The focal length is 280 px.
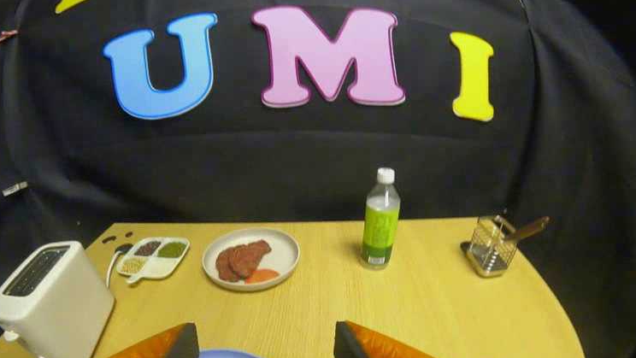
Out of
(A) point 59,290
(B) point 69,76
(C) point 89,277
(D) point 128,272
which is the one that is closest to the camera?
(A) point 59,290

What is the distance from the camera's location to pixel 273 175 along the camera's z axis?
0.702 meters

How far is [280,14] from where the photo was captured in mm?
548

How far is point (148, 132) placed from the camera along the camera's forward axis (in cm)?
64.4

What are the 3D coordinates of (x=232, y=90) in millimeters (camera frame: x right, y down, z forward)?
(-190, -246, 617)

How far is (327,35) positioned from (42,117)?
3.058ft

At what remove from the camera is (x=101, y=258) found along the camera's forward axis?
1.749ft

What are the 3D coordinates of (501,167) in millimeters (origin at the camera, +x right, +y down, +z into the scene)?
(553, -63, 712)

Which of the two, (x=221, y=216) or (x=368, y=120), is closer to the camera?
(x=368, y=120)

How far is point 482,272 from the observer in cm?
45.6

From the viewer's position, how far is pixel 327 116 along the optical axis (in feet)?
2.129

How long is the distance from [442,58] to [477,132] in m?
0.237

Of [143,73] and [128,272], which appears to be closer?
[128,272]

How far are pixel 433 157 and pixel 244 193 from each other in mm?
511

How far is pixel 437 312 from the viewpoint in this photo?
390mm

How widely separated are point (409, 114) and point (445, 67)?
18.7 cm

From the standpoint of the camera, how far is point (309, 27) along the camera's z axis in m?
0.565

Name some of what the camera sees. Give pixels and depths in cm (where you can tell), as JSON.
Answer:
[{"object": "wooden table", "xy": [440, 312], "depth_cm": 38.9}, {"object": "wire holder", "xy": [493, 245]}, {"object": "green bottle", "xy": [380, 220], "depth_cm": 45.9}, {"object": "white toaster", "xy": [52, 303], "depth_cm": 20.5}]
